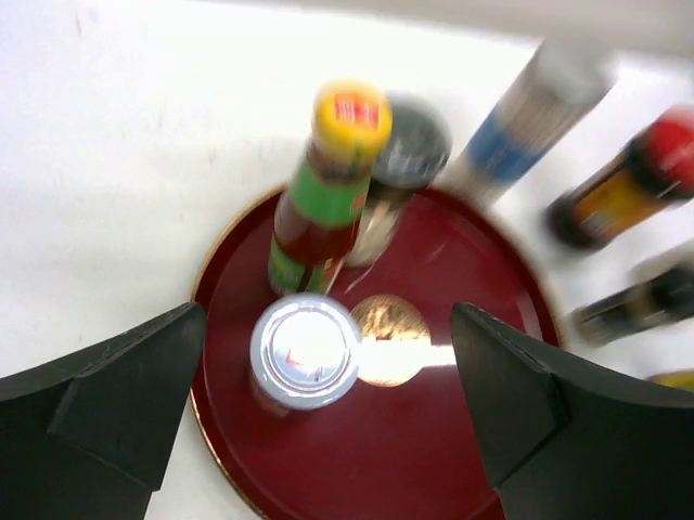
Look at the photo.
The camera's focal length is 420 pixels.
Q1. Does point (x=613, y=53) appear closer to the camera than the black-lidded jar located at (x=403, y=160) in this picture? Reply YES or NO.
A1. NO

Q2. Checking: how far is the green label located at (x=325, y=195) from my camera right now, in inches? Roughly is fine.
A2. 8 inches

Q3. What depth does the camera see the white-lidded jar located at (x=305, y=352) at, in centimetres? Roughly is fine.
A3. 23 centimetres

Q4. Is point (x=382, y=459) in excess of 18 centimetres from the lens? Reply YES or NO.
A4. YES

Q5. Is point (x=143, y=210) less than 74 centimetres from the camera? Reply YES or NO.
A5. YES

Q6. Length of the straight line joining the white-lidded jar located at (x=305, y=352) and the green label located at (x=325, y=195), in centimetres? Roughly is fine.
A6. 9 centimetres

